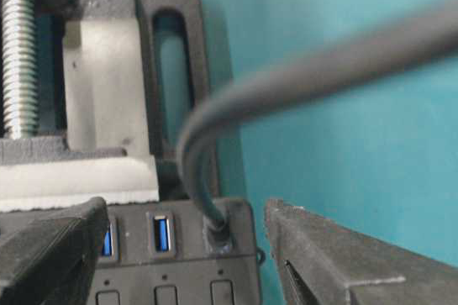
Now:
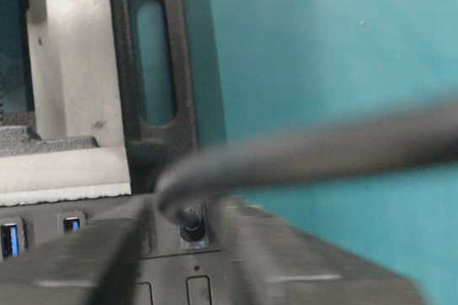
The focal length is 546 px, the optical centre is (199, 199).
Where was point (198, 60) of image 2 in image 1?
[217, 89]
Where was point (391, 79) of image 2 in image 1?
[396, 110]
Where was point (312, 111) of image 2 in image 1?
[323, 138]
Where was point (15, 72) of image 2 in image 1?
[46, 96]
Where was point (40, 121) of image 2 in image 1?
[72, 137]
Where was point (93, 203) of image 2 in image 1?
[123, 209]
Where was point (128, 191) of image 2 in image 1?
[157, 198]
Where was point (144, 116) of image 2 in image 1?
[166, 139]
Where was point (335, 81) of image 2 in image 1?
[345, 111]
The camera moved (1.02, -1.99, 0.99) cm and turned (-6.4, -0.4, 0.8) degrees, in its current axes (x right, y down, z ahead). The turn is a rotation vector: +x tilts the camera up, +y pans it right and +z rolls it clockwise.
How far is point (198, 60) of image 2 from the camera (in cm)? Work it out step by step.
In image 1: (217, 89)
Lens distortion: small
Corrected for the turn = (217, 89) rotated by (6.4, 0.4, -0.8) degrees = (219, 23)
Disparity in y = 23 − 60 = -37 px
Pixels from centre = 23 − 199 = -176 px
Depth = (focal length × move down − pixels from centre × move ahead) / disparity = (546 × (-1.99) − (-176) × 0.99) / (-37) = (-1086.54 − (-174.24)) / (-37) = -912.3 / (-37) = 24.7 cm
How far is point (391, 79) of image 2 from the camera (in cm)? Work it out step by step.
In image 1: (396, 110)
Lens distortion: small
Corrected for the turn = (396, 110) rotated by (6.4, 0.4, -0.8) degrees = (404, 43)
Disparity in y = 43 − 79 = -36 px
Pixels from centre = 43 − 199 = -156 px
Depth = (focal length × move down − pixels from centre × move ahead) / disparity = (546 × (-1.99) − (-156) × 0.99) / (-36) = (-1086.54 − (-154.44)) / (-36) = -932.1 / (-36) = 25.9 cm
